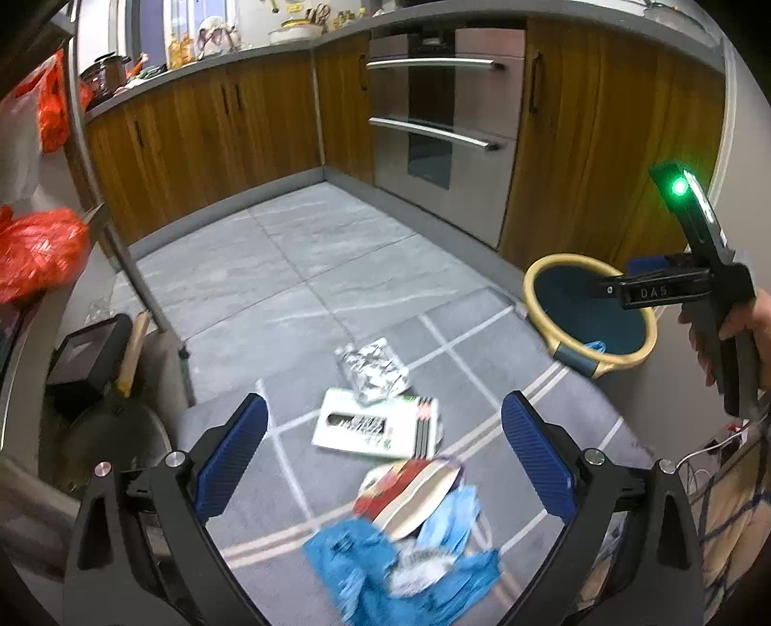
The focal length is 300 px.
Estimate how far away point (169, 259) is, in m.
1.044
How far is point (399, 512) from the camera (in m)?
0.206
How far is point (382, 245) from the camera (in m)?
1.004
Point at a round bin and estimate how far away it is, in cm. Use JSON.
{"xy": [563, 309], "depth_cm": 54.6}
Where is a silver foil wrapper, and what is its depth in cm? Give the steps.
Location: (373, 370)
Endpoints: (347, 379), (400, 360)
Size in pixels = sqrt((400 - 347)^2 + (379 - 360)^2) = 56 px
Physical size: about 7.0 cm
Depth = focal length * physical size / size in pixels = 300 * 7.0 / 56 = 37.5 cm
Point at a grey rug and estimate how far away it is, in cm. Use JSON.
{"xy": [470, 350], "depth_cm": 38.8}
